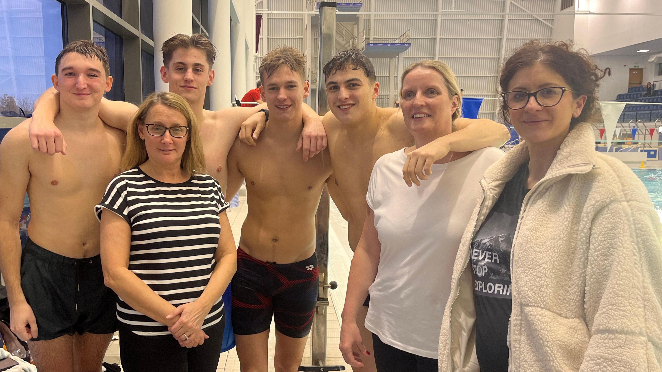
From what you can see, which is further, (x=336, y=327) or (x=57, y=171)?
(x=336, y=327)

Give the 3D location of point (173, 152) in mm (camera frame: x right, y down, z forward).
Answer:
(-701, -148, 1827)

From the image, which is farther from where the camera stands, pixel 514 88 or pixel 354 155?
pixel 354 155

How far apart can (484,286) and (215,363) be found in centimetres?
134

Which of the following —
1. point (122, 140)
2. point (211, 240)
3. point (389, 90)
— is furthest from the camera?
point (389, 90)

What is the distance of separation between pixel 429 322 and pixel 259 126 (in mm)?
1525

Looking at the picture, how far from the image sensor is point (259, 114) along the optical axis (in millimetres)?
2574

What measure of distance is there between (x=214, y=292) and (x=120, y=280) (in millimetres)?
381

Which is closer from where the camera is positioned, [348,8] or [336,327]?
[336,327]

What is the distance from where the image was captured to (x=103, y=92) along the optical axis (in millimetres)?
2088

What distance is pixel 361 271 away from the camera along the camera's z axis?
188cm

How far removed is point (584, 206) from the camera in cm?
106

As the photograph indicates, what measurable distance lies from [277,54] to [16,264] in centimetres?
171

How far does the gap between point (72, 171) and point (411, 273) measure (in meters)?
1.73

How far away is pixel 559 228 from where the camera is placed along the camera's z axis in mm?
1097

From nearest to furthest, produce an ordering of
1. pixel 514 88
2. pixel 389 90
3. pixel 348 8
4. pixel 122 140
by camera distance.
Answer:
1. pixel 514 88
2. pixel 122 140
3. pixel 348 8
4. pixel 389 90

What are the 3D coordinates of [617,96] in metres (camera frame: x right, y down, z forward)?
(14.61, -4.59, 21.02)

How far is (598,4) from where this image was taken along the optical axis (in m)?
16.2

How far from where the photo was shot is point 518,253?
116 centimetres

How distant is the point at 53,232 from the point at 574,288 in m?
2.25

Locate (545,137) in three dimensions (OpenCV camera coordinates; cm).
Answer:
(62, -14, 119)

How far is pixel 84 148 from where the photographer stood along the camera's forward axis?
2.09 m

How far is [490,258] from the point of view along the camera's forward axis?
128 cm
